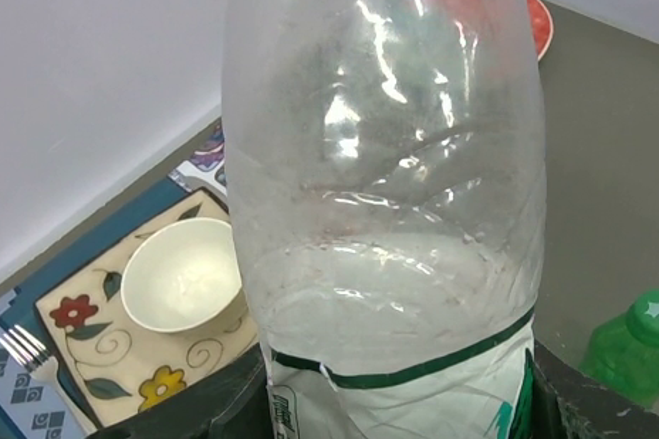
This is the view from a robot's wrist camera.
Viewing this photo the right way up, on which side of the green bottle at <635, 353> does the large bottle at <382, 95> appear: left or right? Answer: left
To push the green bottle at <635, 353> away from the large bottle at <382, 95>, which side of the green bottle at <635, 353> does my hand go on, left or right, from the camera's view? Answer: left
